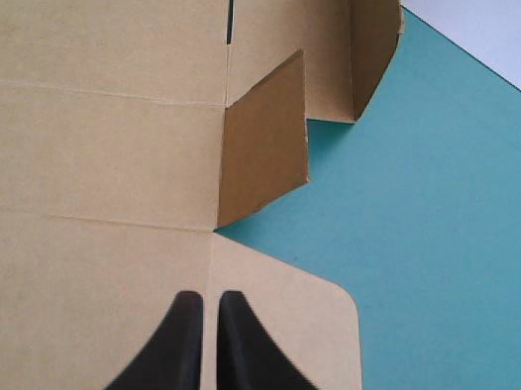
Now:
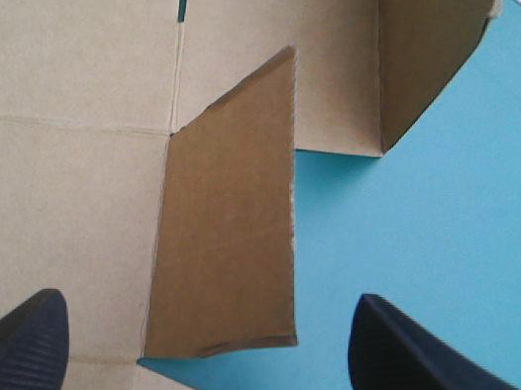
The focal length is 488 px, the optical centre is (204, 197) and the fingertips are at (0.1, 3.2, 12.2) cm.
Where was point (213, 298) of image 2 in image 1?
[261, 180]
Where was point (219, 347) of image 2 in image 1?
[265, 202]
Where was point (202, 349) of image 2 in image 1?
[255, 207]
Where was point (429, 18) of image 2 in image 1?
[375, 38]
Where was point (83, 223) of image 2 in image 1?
[177, 157]
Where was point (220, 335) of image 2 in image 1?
[266, 195]
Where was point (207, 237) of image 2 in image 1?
[255, 153]
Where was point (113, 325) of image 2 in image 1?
[198, 211]
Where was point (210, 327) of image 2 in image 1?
[260, 195]
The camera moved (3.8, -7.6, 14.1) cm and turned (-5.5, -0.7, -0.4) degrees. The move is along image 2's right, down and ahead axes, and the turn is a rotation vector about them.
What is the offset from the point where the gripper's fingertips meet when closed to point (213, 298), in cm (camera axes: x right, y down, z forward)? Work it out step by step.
In image 1: (261, 180)
Lens distortion: small
Corrected for the turn = (261, 180) rotated by (5.5, 0.7, 0.4) degrees = (268, 133)
Shift in y = 133 − 298 = -165 px
Pixels from centre = 133 − 197 = -64 px
Depth = (focal length × move down − pixels from centre × move ahead) / shift = (488 × (-7.6) − (-64) × 14.1) / (-165) = (-3708.8 − (-902.4)) / (-165) = -2806.4 / (-165) = 17.0 cm
Right of the camera = (x − centre x) × depth / focal length = (213 − 204) × 17.0 / 488 = 0.3 cm
Down from the camera = (y − centre y) × depth / focal length = (298 − 197) × 17.0 / 488 = 3.5 cm
Offset = (right, down, depth) − fingertips = (0.3, 3.5, 17.0) − (0.1, 3.2, 12.2) = (0.2, 0.3, 4.8) cm
Between the fingers? no
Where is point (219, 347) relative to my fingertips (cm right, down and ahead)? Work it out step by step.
In image 1: (265, 202)
Lens distortion: small
Corrected for the turn = (265, 202) rotated by (5.5, 0.7, 0.4) degrees = (271, 155)
Shift in y = 155 − 347 = -192 px
Pixels from centre = 155 − 197 = -42 px
Depth = (focal length × move down − pixels from centre × move ahead) / shift = (488 × (-7.6) − (-42) × 14.1) / (-192) = (-3708.8 − (-592.2)) / (-192) = -3116.6 / (-192) = 16.2 cm
Right of the camera = (x − centre x) × depth / focal length = (219 − 204) × 16.2 / 488 = 0.5 cm
Down from the camera = (y − centre y) × depth / focal length = (347 − 197) × 16.2 / 488 = 5.0 cm
Offset = (right, down, depth) − fingertips = (0.5, 5.0, 16.2) − (0.1, 3.2, 12.2) = (0.4, 1.8, 4.0) cm
Between the fingers? no
